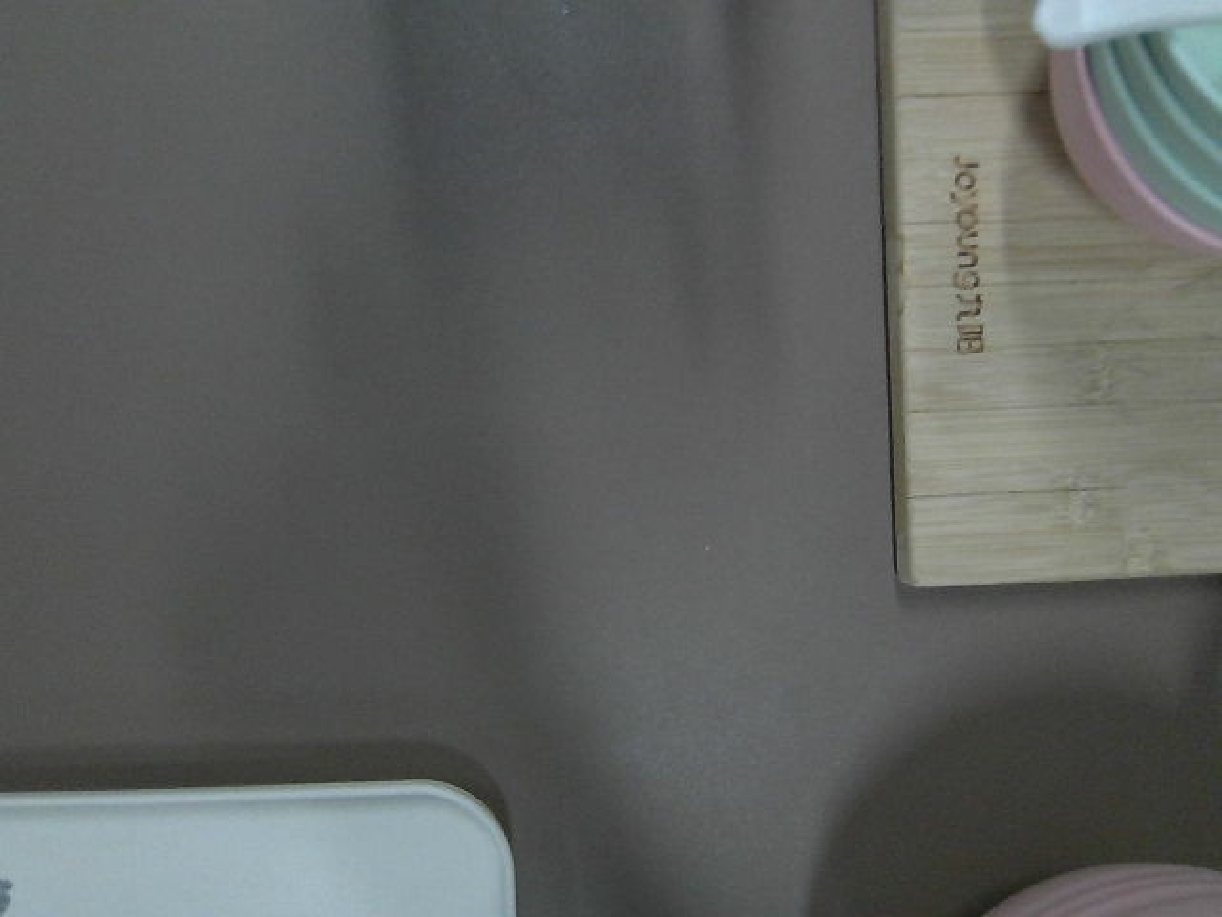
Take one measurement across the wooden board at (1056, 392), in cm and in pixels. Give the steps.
True size ≈ 17.1 cm
Opposite edges: (1049, 101), (1062, 580)
Apparent size = √((1062 - 1049)² + (580 - 101)²) = 479 px
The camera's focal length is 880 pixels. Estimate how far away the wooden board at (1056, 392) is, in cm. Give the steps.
Depth = focal length · true size / apparent size = 880 · 17.1 / 479 = 31.4 cm
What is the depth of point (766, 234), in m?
0.322
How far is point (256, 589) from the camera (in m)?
0.326
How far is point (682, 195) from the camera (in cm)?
32.1
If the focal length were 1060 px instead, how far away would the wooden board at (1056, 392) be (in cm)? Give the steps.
Depth = focal length · true size / apparent size = 1060 · 17.1 / 479 = 37.8 cm
